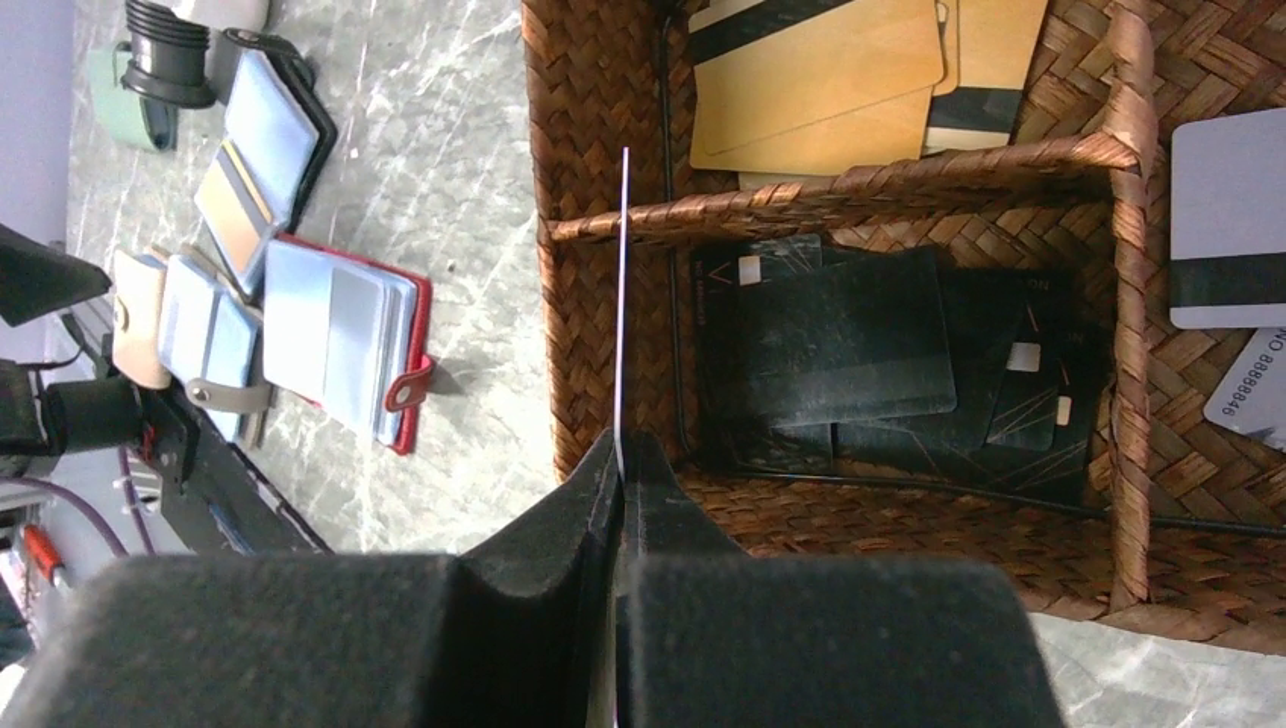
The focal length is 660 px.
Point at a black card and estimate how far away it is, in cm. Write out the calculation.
Position in the image: (837, 348)
Edges: (731, 358), (943, 328)
Apparent size = √((943 - 731)² + (358 - 328)²) = 214 px
True size ≈ 7.5 cm
Distance from the camera = focal length · true size / apparent size = 660 · 7.5 / 214 = 23.1 cm
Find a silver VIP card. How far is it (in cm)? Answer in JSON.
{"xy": [1247, 401], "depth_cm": 17.0}
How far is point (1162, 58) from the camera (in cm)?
17.8
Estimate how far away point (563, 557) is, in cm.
7.7
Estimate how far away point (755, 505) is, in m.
0.21
